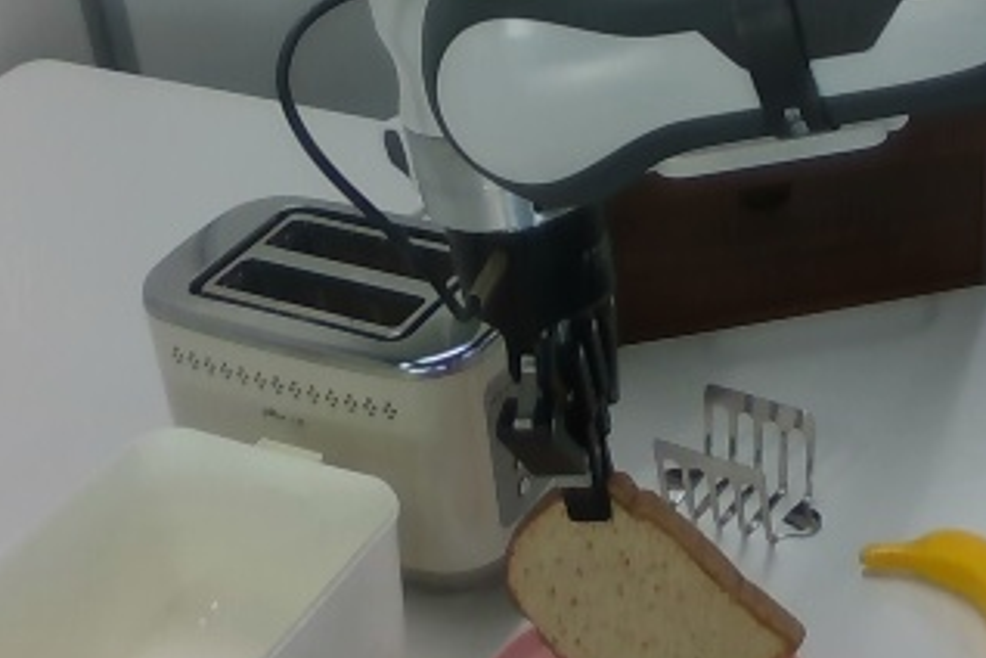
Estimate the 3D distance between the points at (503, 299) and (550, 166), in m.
0.177
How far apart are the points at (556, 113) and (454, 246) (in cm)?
19.9
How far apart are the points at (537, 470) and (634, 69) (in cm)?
29.0
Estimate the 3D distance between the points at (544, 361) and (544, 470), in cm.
6.5
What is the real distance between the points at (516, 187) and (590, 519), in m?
0.278
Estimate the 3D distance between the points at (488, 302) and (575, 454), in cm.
8.6
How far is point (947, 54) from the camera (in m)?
0.626
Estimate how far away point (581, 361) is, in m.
0.886
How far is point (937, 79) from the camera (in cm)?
63.2
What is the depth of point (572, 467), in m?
0.890
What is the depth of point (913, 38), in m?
0.626
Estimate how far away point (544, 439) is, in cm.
86.0
